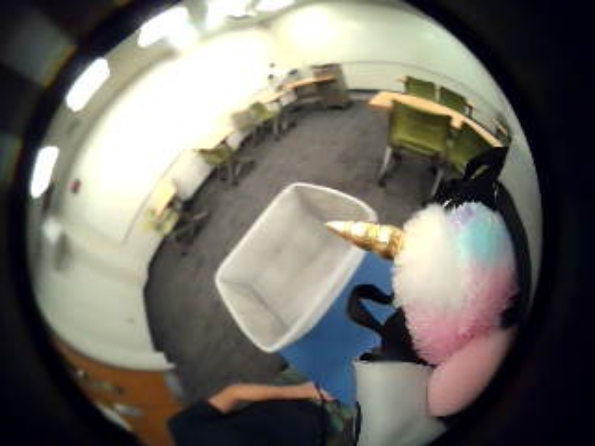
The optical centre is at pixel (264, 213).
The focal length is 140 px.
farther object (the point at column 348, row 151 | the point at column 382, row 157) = the point at column 348, row 151
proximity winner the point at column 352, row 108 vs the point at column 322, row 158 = the point at column 322, row 158
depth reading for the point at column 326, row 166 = 1.57 metres
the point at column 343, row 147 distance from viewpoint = 1.61 metres
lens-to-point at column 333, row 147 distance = 1.69 metres
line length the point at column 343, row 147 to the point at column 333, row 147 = 0.13 metres
